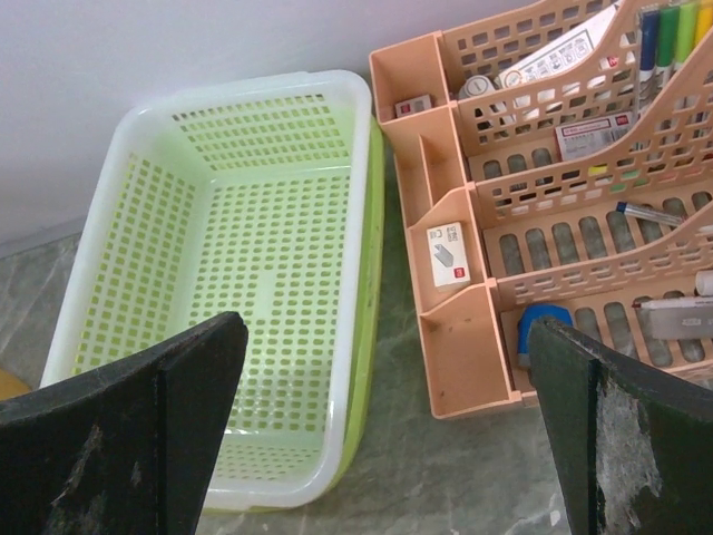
Prompt: Give a pixel on any basket, and its distance along the optical axis in mm. Not visible? Then just say N/A.
Response: (247, 256), 516 mm

Prompt: Depth reading at pixel (449, 161), in mm?
Response: 451 mm

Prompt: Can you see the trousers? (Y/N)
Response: N

Prompt: Pixel (515, 461) — depth, in mm?
Response: 376 mm

Prompt: If you stretched a string from the organizer @ (592, 180) straight to pixel (287, 258), how long would it be, in mm? Not visible? Then just say N/A.
Response: 297 mm

